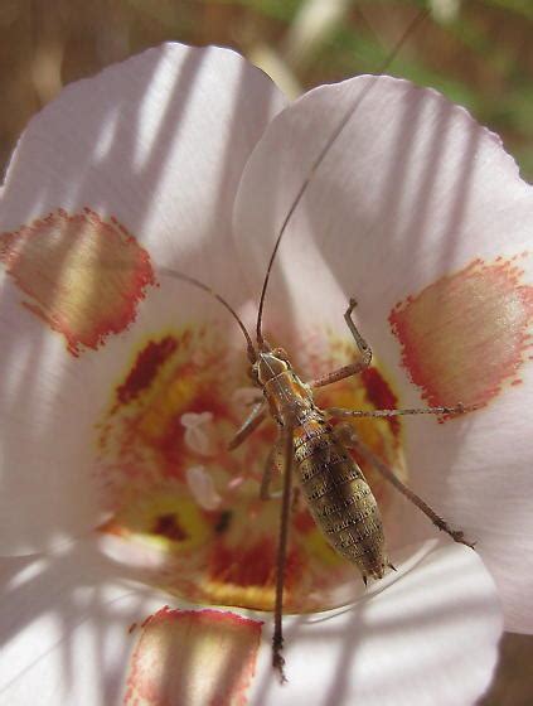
Q1. I'm about to grab the insect at (320, 441). How wide is it? (in cm) Round it.
A1. I'd put it at 2 centimeters.

